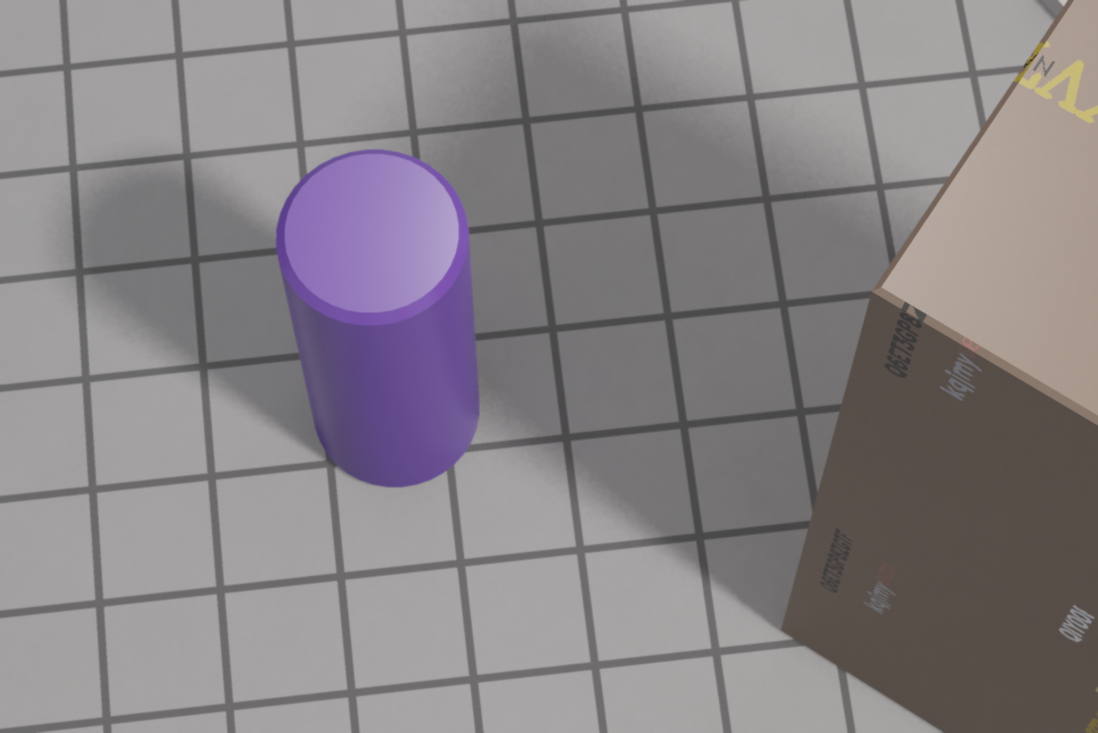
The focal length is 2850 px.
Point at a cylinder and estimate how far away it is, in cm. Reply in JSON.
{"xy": [383, 314], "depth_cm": 43.0}
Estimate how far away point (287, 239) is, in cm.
43.4
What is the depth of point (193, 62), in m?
0.53
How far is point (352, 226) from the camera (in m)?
0.43
